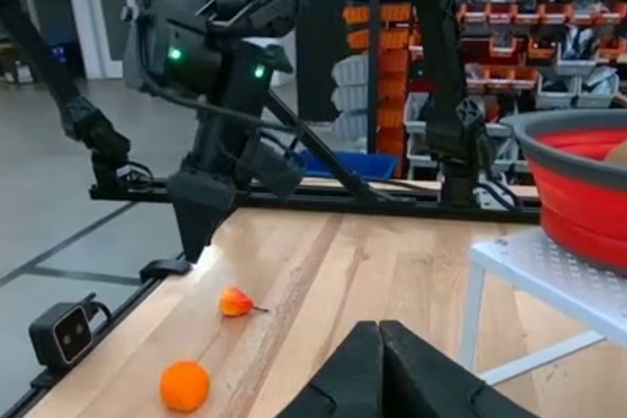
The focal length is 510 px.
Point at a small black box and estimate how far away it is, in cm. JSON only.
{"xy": [65, 333], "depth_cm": 46.2}
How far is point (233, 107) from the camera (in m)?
0.465
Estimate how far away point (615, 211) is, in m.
0.297
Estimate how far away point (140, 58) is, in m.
0.415
